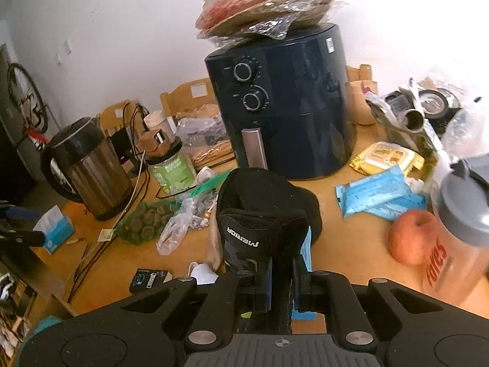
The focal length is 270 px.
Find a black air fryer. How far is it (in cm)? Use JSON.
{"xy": [280, 92], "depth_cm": 39.9}
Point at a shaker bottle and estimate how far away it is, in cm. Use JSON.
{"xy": [480, 214], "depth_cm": 16.8}
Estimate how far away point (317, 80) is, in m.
0.393
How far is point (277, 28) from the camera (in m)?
0.320
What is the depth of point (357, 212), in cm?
42.8
